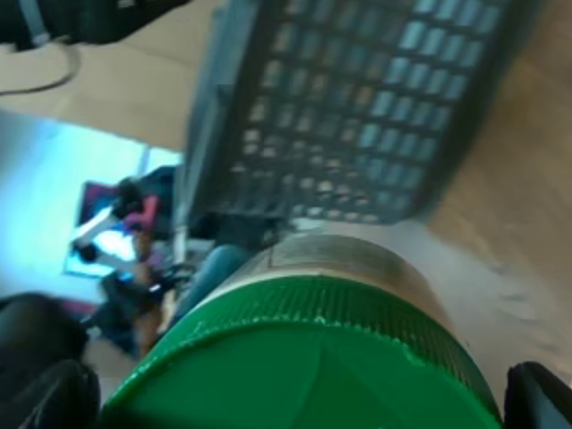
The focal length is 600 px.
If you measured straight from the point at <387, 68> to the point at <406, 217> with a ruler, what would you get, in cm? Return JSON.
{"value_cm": 19.5}
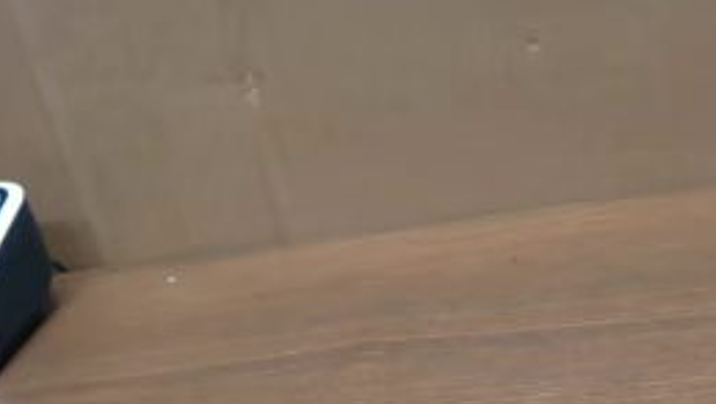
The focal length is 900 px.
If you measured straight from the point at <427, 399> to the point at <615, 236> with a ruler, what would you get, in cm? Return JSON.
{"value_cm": 19.1}
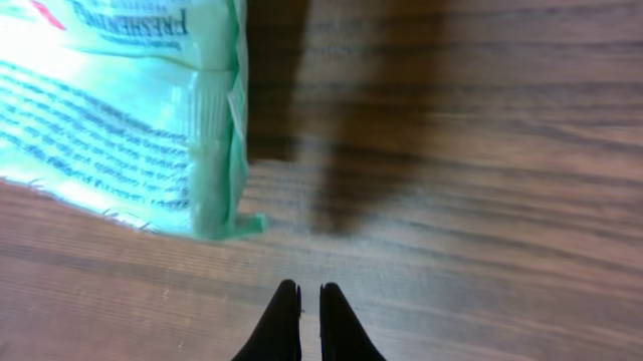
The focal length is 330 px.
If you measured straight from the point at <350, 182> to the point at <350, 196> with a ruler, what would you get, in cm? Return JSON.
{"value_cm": 0.5}
